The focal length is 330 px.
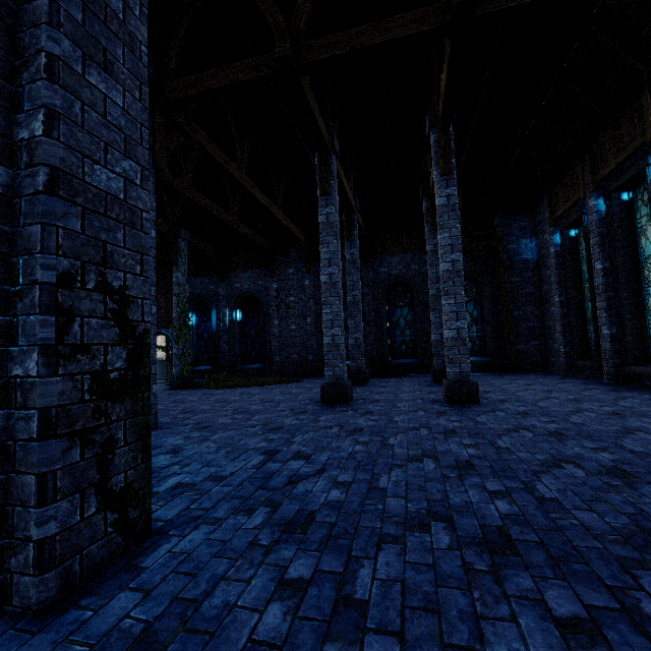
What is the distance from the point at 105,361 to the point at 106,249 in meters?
0.81

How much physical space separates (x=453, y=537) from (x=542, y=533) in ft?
2.17

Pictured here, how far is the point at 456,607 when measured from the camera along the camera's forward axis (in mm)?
1768

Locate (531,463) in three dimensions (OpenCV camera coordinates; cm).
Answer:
(238, 159, 377)

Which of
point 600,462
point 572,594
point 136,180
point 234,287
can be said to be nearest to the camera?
point 572,594

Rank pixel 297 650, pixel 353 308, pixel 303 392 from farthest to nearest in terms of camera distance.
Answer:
1. pixel 353 308
2. pixel 303 392
3. pixel 297 650

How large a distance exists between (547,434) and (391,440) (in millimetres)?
2321

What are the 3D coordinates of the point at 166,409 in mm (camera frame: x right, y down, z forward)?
(-4249, 2240, 8688)

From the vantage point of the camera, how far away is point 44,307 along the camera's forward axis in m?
1.96

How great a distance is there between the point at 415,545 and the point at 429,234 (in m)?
11.2

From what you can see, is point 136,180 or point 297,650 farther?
point 136,180

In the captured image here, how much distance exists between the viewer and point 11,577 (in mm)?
1886

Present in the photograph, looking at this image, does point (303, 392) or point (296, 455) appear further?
point (303, 392)

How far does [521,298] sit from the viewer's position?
1435cm

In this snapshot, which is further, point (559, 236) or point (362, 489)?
point (559, 236)

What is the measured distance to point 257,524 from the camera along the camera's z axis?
2.71 meters

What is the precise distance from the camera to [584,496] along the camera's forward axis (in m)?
2.92

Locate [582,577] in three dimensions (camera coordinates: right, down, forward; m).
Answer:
(1.54, 1.51, 1.95)

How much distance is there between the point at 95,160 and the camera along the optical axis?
2.32 m

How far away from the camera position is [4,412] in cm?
195

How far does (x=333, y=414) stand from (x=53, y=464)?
5.51 metres

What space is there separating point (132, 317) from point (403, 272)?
1440cm

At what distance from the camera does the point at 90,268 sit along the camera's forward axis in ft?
7.31
